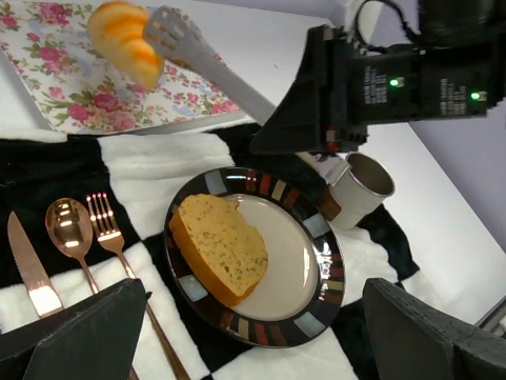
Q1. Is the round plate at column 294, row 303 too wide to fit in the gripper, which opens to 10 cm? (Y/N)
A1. Y

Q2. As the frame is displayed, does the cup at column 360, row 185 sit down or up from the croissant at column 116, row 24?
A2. down

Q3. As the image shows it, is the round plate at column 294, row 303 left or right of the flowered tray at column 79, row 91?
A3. right

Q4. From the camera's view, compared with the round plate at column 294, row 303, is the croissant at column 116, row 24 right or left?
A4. left

